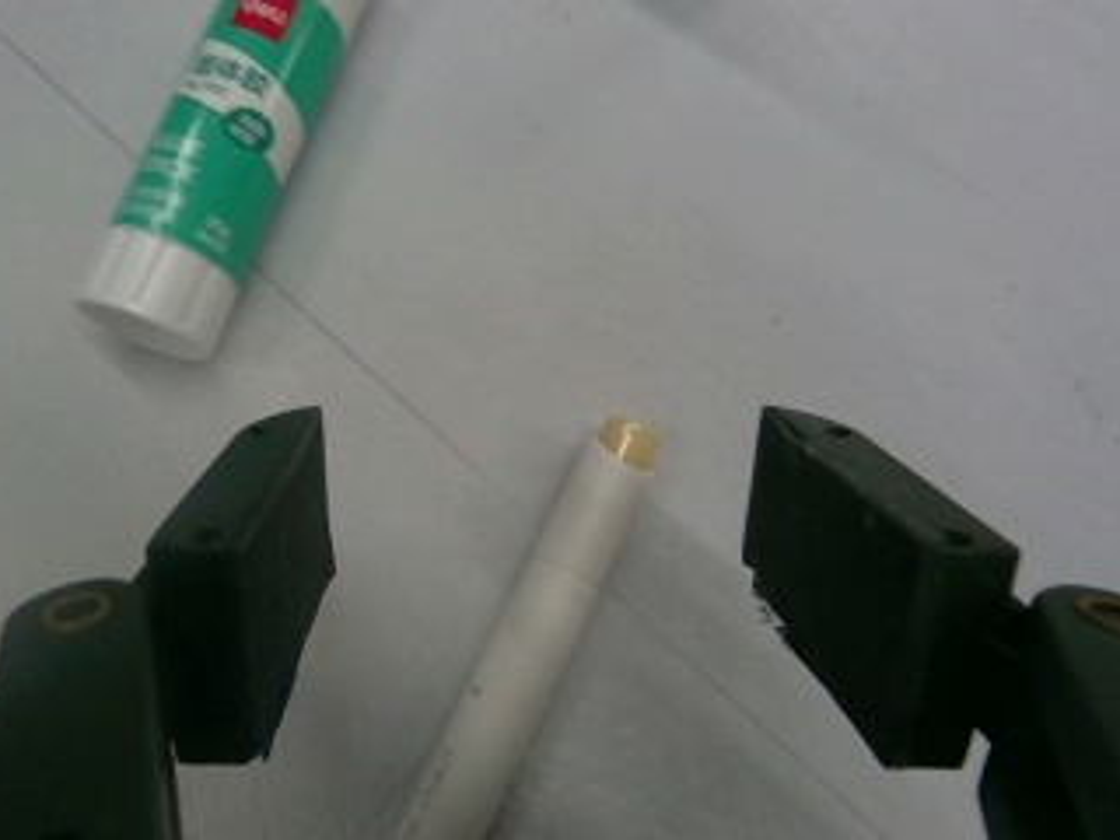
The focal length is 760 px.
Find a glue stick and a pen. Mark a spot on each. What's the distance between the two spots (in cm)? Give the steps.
Glue stick: at (229, 159), depth ≈ 13.4 cm
Pen: at (572, 579), depth ≈ 12.4 cm
Offset across the image ≈ 9.3 cm
Depth offset = 13.4 - 12.4 = 1.0 cm
Total distance = sqrt(offset across the image^2 + depth offset^2) = sqrt(9.3^2 + 1.0^2) = 9.4 cm
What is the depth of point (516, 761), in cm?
12.1
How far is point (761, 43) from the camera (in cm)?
16.3
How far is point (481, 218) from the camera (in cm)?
15.4
